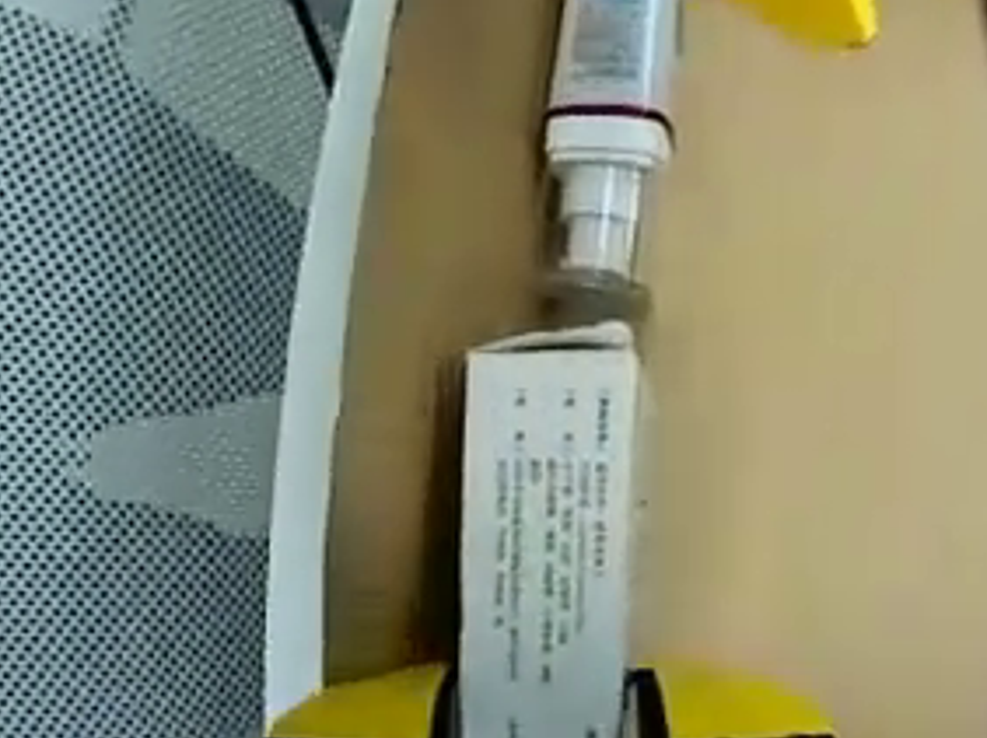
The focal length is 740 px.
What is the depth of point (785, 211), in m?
0.17
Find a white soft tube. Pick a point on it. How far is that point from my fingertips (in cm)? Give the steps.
Where the fingertips would meet: pixel (602, 648), depth ~ 12.8 cm
White soft tube: pixel (614, 54), depth ~ 15.8 cm
Ahead = object depth - fingertip depth = 15.8 - 12.8 = 3.0 cm
Right of the fingertips ~ 0.5 cm
Down from the fingertips ~ -12.2 cm
Distance = sqrt(ahead**2 + right**2 + down**2) = sqrt(3.0**2 + 0.5**2 + (-12.2)**2) = 12.6 cm
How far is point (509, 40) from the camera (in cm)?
14.7
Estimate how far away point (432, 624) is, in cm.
12.1
